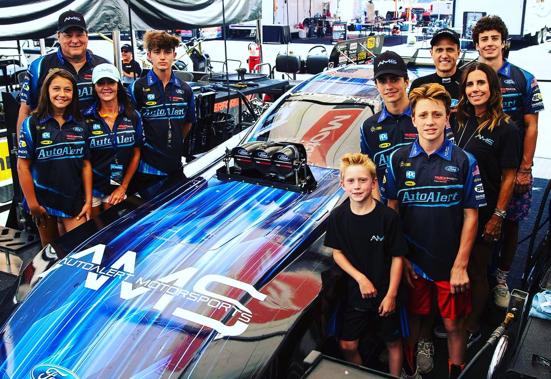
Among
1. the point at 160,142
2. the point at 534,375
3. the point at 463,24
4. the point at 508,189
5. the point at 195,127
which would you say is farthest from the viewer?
the point at 463,24

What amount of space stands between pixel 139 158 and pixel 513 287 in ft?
9.98

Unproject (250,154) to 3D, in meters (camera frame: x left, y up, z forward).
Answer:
(0.17, 0.24, 3.85)

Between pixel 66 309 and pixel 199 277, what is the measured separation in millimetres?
678

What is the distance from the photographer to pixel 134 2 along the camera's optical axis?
6434 millimetres

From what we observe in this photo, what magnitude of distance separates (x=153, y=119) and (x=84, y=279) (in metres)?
1.70

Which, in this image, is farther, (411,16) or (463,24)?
(411,16)

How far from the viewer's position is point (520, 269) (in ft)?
15.1

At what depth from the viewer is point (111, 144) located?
3.97 meters

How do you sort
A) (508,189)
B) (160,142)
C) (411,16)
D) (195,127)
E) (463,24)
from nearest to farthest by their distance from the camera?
(508,189) → (160,142) → (195,127) → (463,24) → (411,16)

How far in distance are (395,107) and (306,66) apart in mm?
5169

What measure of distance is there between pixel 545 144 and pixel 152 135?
239 inches

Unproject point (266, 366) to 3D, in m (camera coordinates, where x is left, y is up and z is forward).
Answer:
(0.04, -0.77, 2.44)

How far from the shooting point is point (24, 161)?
3715 millimetres

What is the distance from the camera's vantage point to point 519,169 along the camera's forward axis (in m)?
3.70

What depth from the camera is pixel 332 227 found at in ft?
9.74

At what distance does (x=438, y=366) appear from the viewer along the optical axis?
349cm

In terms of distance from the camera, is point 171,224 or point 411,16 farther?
point 411,16

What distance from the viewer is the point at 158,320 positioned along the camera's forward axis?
2.62 metres

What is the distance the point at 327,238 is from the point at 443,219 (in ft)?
2.00

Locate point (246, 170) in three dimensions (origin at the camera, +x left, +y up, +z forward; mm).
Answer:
(202, 131, 3930)

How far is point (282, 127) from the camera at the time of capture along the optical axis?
14.3 feet
